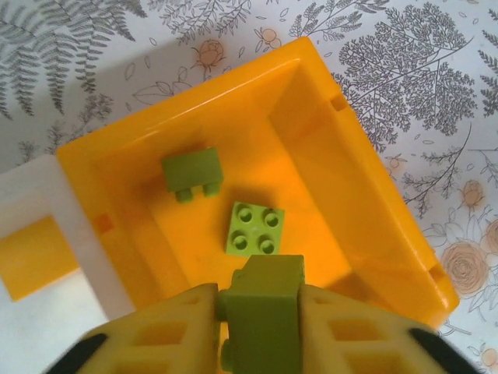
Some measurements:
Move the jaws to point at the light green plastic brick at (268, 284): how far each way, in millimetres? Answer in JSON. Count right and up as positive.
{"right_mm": 3, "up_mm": 12}
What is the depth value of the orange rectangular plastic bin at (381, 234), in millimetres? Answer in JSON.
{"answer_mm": 151}
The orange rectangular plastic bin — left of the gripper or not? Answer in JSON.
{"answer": false}
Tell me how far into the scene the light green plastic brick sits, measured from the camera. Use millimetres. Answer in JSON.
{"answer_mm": 83}
